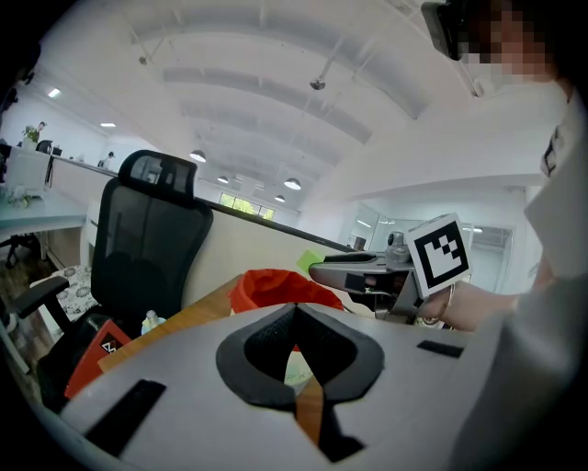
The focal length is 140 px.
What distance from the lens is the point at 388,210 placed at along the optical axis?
12.365ft

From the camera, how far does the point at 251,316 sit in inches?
3.09

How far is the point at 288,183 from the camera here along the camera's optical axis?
408.8cm

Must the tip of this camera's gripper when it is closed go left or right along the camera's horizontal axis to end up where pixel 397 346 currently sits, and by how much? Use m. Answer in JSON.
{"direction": "right", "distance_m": 0.036}

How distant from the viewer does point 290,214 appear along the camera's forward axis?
6.181 meters

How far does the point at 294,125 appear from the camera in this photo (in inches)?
120.69

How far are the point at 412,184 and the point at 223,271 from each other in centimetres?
249.9

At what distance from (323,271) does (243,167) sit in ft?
20.727

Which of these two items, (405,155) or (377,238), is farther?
(377,238)

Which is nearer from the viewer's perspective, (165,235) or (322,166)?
(165,235)

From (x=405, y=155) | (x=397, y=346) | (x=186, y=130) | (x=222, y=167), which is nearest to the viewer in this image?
(x=397, y=346)

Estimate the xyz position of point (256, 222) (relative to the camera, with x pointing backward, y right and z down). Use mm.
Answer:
(-641, -183, -56)

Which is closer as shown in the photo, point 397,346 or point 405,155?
point 397,346

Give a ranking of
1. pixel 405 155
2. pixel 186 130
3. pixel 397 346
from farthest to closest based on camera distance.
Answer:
pixel 186 130, pixel 405 155, pixel 397 346

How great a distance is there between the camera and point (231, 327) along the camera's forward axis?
0.212 feet

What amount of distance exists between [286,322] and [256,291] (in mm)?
168

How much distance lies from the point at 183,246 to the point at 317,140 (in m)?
4.096

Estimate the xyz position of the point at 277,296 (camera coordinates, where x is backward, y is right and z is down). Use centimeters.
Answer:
(-28.1, -3.8, 13.5)

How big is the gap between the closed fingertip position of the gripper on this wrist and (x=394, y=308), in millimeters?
105

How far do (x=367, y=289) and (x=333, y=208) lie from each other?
13.784ft

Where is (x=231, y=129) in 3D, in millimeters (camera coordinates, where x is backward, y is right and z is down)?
(-3485, -2005, -3266)

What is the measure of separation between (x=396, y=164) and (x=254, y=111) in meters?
3.495

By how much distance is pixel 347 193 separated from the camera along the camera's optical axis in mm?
3328

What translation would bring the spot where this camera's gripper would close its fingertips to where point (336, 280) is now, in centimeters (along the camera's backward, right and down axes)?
(-5.6, 4.4, 0.5)

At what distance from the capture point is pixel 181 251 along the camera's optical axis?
0.441 m

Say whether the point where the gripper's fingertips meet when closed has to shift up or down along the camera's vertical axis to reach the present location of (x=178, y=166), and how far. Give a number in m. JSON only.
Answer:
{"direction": "up", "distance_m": 0.319}

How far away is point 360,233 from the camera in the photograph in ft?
12.666
